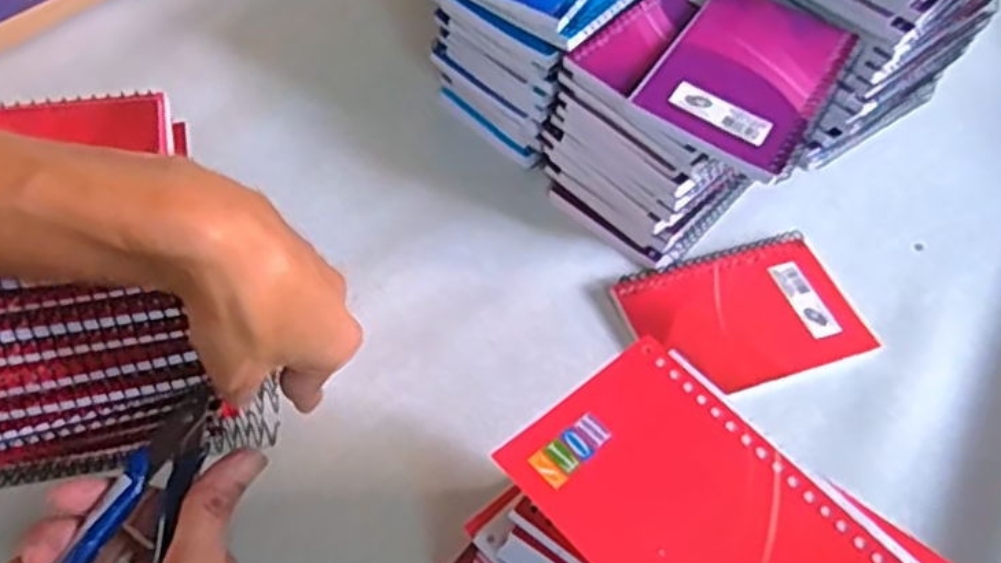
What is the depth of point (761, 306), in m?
0.49
